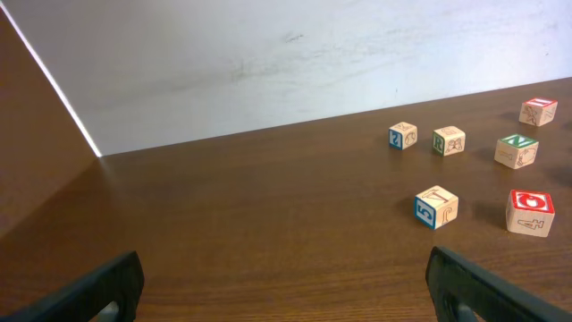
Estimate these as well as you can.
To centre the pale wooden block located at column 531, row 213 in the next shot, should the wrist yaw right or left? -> right
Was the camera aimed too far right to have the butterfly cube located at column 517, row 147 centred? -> no
